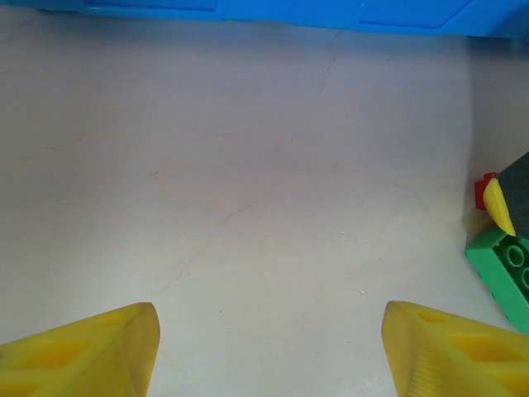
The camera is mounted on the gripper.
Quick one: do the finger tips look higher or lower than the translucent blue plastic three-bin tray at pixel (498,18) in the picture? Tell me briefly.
The finger tips are lower in the picture.
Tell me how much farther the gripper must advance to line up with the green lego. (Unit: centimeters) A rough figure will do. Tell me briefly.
9 centimeters or so.
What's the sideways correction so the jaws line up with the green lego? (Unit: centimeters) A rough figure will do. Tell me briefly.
It comes to 14 centimeters to the right.
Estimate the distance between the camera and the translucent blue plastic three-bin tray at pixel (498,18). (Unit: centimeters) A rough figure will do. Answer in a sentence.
The camera is 21 centimeters from the translucent blue plastic three-bin tray.
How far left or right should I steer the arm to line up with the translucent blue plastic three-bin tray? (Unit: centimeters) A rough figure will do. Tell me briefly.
Best guess: 15 centimeters to the right.
